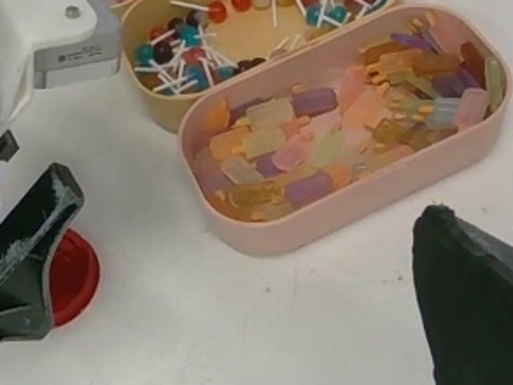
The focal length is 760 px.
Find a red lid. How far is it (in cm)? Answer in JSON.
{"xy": [76, 263], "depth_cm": 45.1}
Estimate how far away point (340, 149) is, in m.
0.45
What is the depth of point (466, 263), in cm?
12.0
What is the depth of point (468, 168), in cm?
43.9
